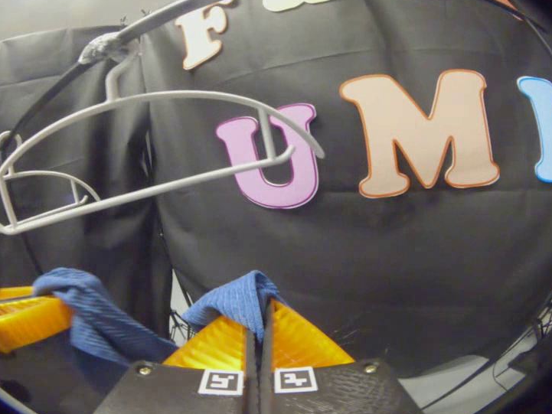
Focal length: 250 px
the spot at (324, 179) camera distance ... 22.7 inches.
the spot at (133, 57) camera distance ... 6.2 inches.
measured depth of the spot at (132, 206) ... 28.9 inches.
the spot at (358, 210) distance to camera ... 22.1 inches.
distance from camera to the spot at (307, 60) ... 19.7 inches.
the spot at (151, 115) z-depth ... 30.2 inches.
